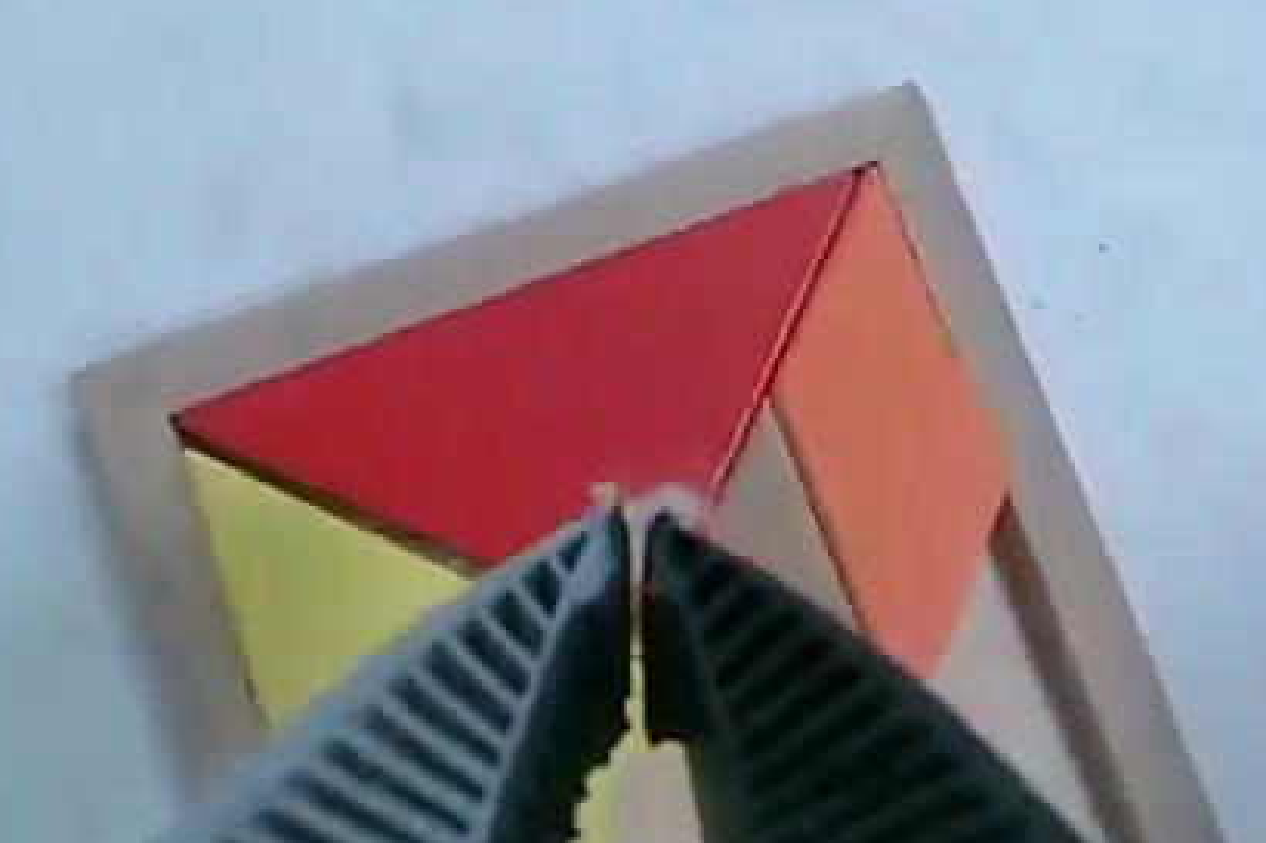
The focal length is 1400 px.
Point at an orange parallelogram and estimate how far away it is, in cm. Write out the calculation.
Position in the image: (897, 436)
Endpoints: (798, 465), (971, 390)
Size in pixels = √((971 − 798)² + (465 − 390)²) = 189 px
True size ≈ 2.5 cm
Depth = focal length × true size / size in pixels = 1400 × 2.5 / 189 = 18.5 cm
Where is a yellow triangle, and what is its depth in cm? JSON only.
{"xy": [307, 569], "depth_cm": 16.8}
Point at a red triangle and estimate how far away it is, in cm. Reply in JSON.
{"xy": [535, 384], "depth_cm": 17.4}
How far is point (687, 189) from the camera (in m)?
0.18
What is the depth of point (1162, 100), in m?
0.19
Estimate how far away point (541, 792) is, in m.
0.10
